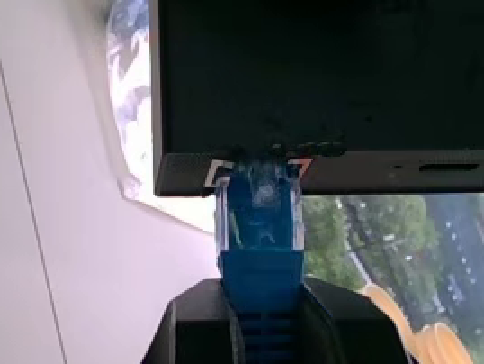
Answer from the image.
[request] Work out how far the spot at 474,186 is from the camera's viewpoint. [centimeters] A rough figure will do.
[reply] 12 cm
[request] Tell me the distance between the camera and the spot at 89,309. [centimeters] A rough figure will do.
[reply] 33 cm
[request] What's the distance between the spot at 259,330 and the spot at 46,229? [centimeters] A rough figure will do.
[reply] 26 cm
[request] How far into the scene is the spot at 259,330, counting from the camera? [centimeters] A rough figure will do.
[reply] 9 cm
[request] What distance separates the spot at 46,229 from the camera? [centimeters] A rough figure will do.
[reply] 33 cm
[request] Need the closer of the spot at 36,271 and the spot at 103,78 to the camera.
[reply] the spot at 36,271
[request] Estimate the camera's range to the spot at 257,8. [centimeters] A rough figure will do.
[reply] 10 cm
